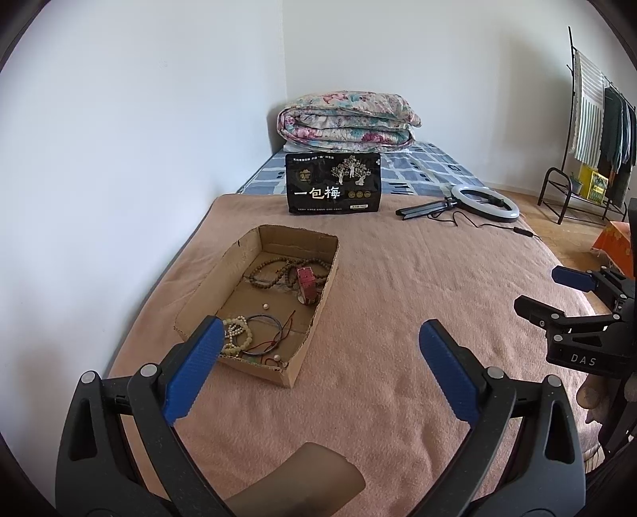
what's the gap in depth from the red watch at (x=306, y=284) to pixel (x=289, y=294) 5.3 cm.
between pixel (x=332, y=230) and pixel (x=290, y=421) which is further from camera Pixel (x=332, y=230).
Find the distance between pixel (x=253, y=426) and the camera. 22.7 cm.
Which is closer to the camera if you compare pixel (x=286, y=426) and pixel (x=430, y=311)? Pixel (x=286, y=426).
